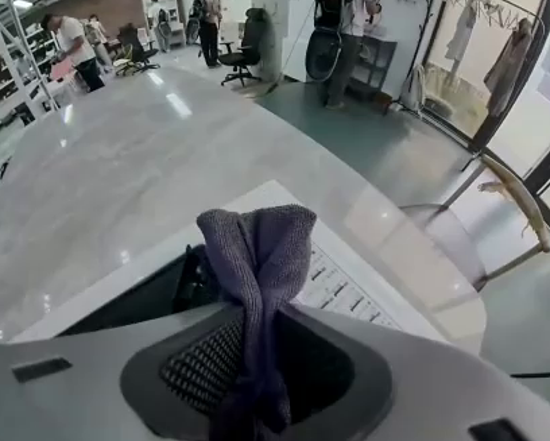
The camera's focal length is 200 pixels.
Input: cloth visible? Reply YES or NO.
Output: YES
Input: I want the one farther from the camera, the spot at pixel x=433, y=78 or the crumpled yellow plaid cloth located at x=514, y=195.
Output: Crumpled yellow plaid cloth not found
Input: If I'm looking through this camera, how far away is the spot at pixel x=345, y=150? In m, please. Number only.
Output: 1.536
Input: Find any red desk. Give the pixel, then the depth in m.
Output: Red desk not found
